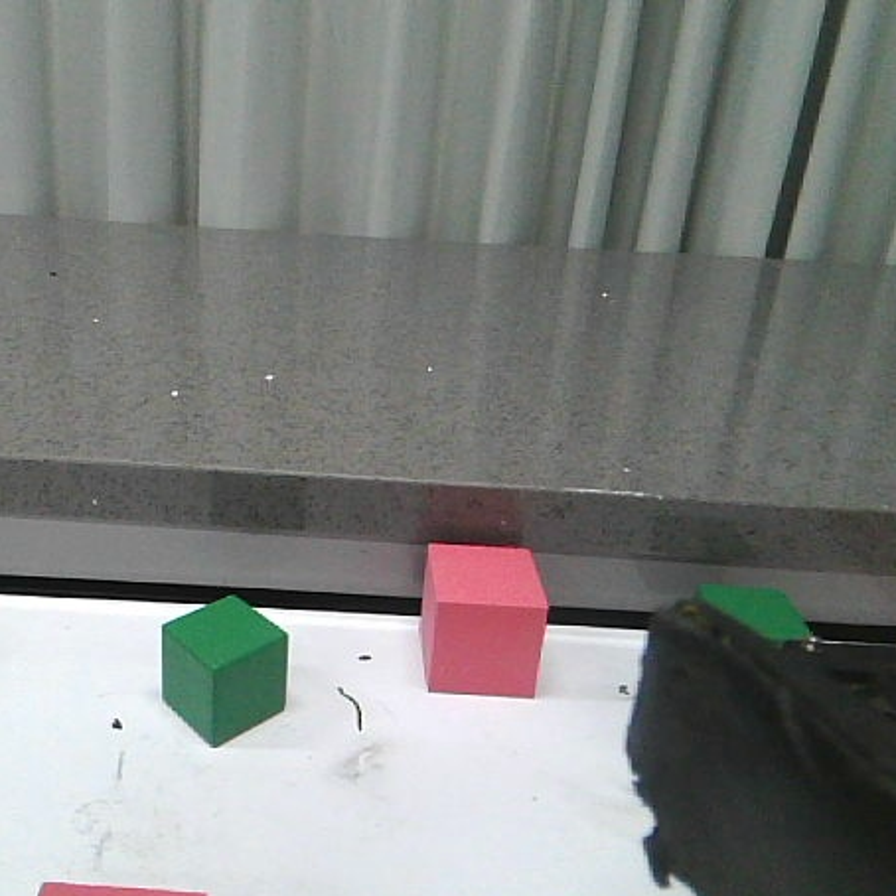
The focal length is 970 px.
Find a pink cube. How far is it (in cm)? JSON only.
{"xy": [484, 602], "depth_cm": 51.1}
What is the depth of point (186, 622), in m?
0.500
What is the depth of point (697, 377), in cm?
75.4
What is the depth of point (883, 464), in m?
0.620
